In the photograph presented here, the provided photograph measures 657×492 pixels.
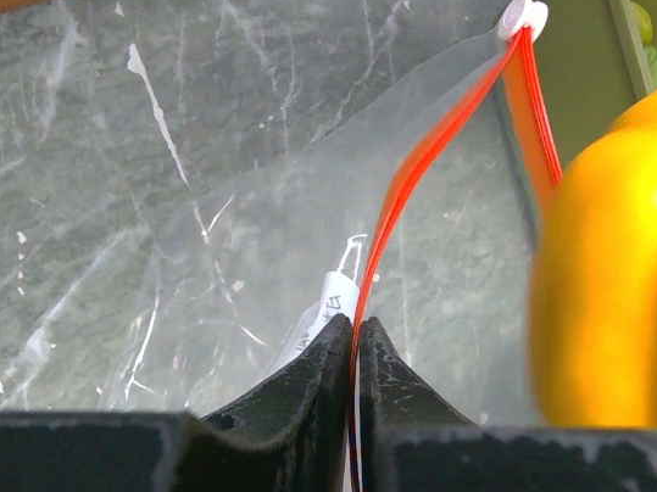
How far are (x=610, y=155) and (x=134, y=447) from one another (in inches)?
3.16

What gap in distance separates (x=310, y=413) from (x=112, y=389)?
0.275m

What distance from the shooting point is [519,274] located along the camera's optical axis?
498mm

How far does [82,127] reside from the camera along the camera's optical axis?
342mm

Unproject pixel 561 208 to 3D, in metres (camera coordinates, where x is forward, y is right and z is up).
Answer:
(0.088, 0.040, 0.006)

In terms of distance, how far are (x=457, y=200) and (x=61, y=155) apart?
1.035 ft

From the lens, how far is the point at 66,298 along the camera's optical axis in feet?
1.045

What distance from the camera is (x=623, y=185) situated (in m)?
0.078

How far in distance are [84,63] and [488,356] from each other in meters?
0.383

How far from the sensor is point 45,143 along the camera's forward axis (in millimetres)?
330

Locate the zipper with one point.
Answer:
(415, 173)

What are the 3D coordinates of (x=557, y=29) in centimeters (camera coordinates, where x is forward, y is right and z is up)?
(42.4, 19.1, 18.0)

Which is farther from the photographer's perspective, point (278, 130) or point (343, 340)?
point (278, 130)

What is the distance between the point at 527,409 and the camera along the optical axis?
1.540ft

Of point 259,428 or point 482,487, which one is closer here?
point 482,487

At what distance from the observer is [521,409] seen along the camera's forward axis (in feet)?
1.530

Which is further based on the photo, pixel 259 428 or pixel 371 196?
pixel 371 196

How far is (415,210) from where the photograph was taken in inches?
17.82

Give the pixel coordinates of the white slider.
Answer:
(523, 16)
